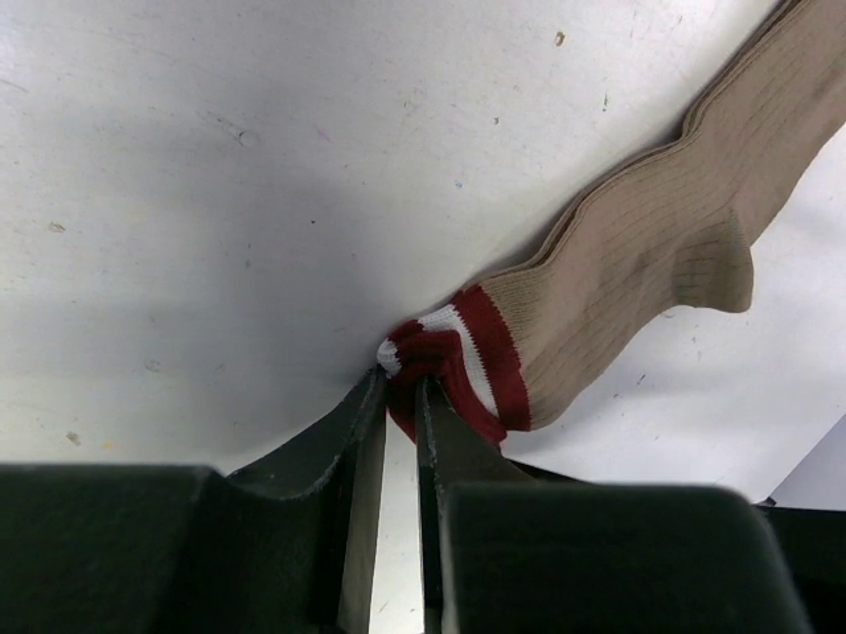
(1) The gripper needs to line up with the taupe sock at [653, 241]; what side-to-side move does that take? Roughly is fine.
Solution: I'd say 3 in to the right.
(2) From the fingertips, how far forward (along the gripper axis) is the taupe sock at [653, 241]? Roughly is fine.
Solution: 2 in.
